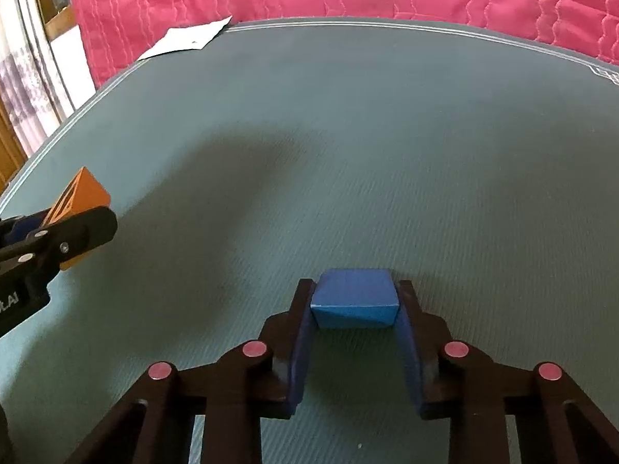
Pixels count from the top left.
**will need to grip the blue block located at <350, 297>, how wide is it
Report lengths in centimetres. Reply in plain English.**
The real-world width of the blue block located at <350, 297> is close to 2.9 cm.

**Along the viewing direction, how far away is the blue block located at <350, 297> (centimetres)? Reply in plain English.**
The blue block located at <350, 297> lies at roughly 10.6 cm from the camera.

